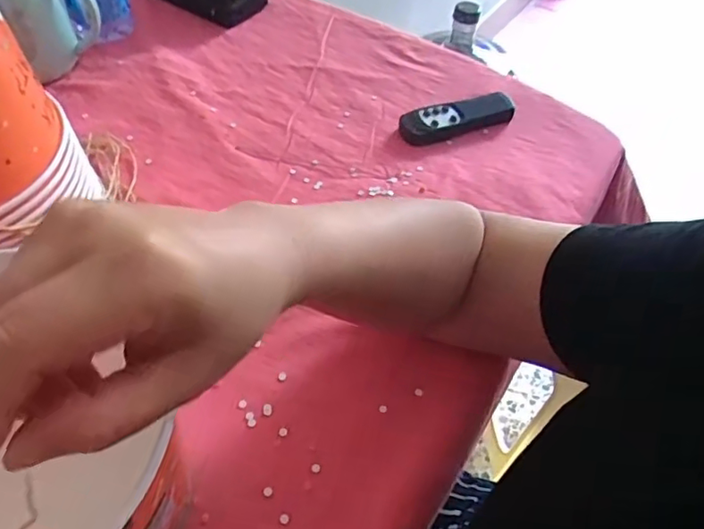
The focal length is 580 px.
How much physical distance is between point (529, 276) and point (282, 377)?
17.5 centimetres

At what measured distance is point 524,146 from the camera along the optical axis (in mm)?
555

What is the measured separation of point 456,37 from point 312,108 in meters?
0.934

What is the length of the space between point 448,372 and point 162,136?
0.343 metres

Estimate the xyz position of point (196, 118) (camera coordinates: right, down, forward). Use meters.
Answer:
(-0.146, -0.138, 0.546)

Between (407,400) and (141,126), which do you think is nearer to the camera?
(407,400)

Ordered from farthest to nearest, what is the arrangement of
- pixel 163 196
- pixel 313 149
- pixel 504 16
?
pixel 504 16 > pixel 313 149 > pixel 163 196

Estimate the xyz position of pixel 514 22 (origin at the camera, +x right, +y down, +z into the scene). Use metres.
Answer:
(0.695, -1.036, 2.482)

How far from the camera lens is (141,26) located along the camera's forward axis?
2.110 ft

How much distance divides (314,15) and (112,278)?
2.001 ft

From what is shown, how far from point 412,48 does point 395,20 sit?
183.1 centimetres

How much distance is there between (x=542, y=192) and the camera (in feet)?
1.678

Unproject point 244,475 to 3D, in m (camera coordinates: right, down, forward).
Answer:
(-0.066, 0.129, 0.352)

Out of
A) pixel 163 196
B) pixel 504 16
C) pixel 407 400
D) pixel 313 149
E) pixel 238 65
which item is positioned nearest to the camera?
pixel 407 400

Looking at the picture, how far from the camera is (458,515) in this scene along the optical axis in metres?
0.524

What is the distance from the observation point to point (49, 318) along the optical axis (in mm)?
145

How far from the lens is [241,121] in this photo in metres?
0.555

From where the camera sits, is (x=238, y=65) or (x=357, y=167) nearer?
(x=357, y=167)

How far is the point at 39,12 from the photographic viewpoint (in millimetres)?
546

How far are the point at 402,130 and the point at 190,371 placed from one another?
1.335 feet

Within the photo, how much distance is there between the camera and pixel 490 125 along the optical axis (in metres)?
0.565

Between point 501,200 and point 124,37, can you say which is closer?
point 501,200

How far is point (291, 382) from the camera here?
1.279 ft
